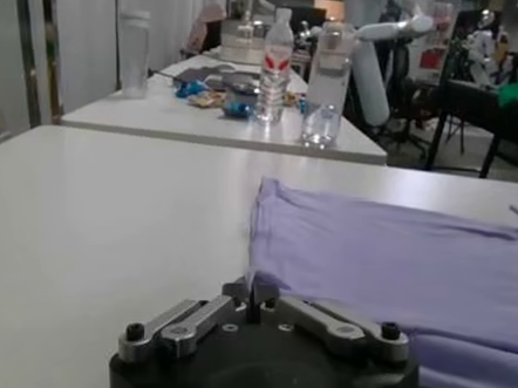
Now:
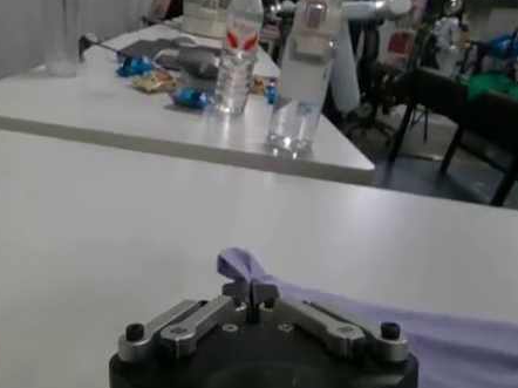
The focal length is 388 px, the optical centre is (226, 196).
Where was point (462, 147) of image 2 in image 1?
[500, 156]
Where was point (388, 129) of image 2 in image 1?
[423, 143]
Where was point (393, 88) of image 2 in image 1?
[424, 103]
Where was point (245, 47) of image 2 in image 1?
[280, 67]
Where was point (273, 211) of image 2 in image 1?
[305, 178]
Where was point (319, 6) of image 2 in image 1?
[335, 33]
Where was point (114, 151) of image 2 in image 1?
[188, 144]
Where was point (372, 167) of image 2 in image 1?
[384, 153]
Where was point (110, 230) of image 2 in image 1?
[197, 184]
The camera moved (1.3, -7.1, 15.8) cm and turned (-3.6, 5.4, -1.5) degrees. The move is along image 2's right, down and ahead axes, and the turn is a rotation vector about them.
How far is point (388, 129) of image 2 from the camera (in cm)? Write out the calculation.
Match in image 1: (423, 143)
Lens distortion: small
Without the rotation = (423, 143) rotated by (3.6, -5.4, 1.5) degrees = (382, 125)
Disparity in x = 382 - 388 = -6 px, too small to triangulate
Estimated depth ~ 383.9 cm
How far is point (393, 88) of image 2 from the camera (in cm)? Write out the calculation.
Match in image 1: (424, 103)
Lens distortion: small
Without the rotation = (424, 103) rotated by (3.6, -5.4, 1.5) degrees = (385, 86)
Disparity in x = 385 - 393 = -8 px, too small to triangulate
Estimated depth ~ 310.8 cm
